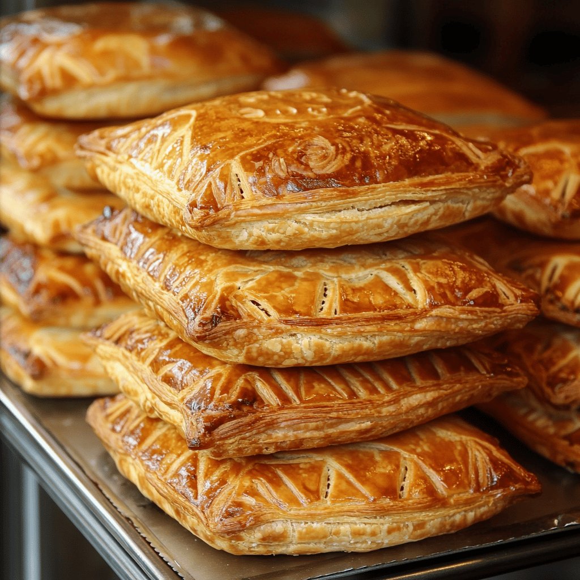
- the golden brown pastry at pixel (306, 294) camera range (centimeters): 47.6
- range to the stack of pastries at pixel (303, 322) (centimeters): 46.9
- pixel (216, 167) distance from viewpoint (centimeters): 47.2
- deeper object, pixel (570, 175) vs pixel (295, 223): pixel (570, 175)
